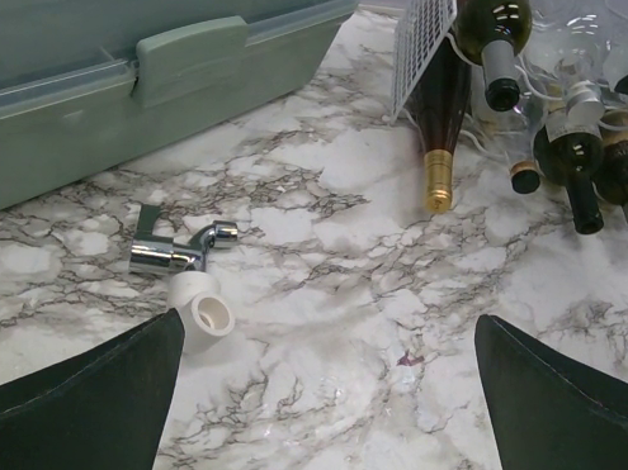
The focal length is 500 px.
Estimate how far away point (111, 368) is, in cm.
10.4
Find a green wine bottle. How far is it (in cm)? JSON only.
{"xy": [494, 15], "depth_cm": 46.4}
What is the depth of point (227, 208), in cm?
44.3
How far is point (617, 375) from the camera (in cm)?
51.3
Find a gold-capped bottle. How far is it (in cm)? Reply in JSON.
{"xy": [438, 104], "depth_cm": 54.8}
